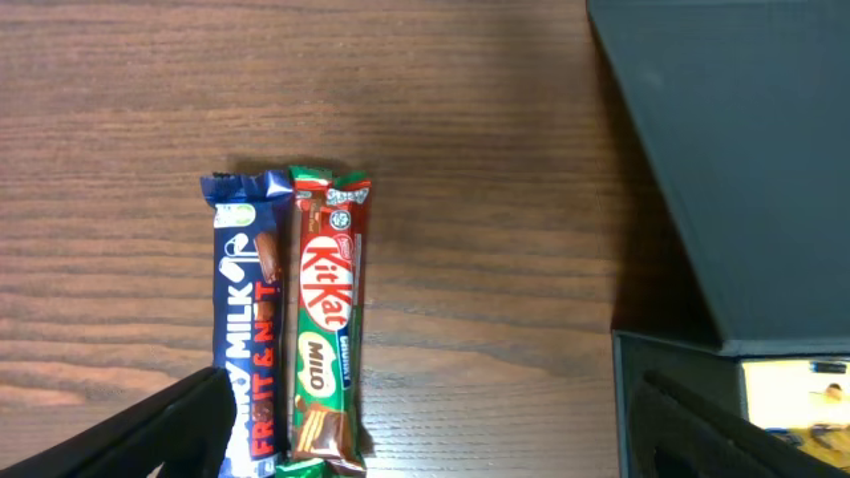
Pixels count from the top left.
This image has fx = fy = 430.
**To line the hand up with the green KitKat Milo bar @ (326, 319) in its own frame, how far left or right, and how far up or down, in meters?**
Left by 0.043 m / down by 0.041 m.

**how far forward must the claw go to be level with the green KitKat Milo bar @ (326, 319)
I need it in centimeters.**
8.2 cm.

